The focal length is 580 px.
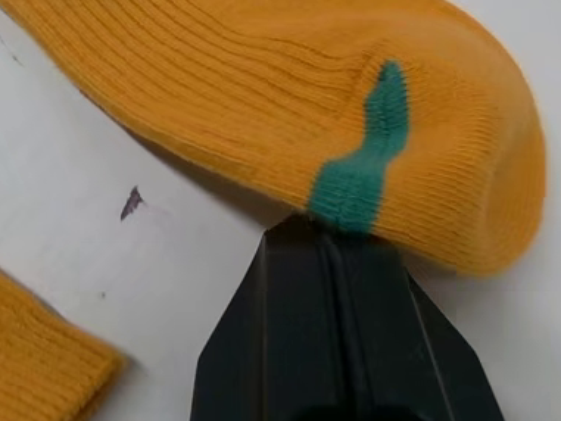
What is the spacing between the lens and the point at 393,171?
0.08m

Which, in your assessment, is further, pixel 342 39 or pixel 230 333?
pixel 342 39

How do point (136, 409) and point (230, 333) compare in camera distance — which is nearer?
point (230, 333)

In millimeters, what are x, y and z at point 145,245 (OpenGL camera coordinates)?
(-26, -7, -110)

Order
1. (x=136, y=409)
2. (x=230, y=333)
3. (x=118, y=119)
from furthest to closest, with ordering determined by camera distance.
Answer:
(x=118, y=119) > (x=136, y=409) > (x=230, y=333)

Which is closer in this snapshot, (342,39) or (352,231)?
(352,231)

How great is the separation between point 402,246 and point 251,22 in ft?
0.22

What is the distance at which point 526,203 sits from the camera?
0.361 ft

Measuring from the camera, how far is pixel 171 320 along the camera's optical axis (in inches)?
4.12

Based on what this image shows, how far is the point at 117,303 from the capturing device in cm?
10.5

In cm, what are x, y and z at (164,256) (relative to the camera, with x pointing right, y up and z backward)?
(-2.2, -0.9, -10.9)

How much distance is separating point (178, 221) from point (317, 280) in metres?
0.05

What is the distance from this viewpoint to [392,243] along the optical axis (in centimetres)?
7.8

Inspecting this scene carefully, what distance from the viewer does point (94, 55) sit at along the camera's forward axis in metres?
0.12

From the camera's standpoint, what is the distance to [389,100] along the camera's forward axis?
0.10 metres

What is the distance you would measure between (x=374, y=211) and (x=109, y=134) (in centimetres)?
6.4

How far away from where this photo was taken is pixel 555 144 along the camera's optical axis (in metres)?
0.13

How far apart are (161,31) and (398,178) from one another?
0.07 m

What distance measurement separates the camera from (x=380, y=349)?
63mm

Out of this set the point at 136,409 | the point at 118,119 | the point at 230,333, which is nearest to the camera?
the point at 230,333

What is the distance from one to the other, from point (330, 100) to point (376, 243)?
0.120 feet

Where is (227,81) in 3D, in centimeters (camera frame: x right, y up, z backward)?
(-1.1, 2.6, -11.5)

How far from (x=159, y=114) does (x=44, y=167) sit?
26mm
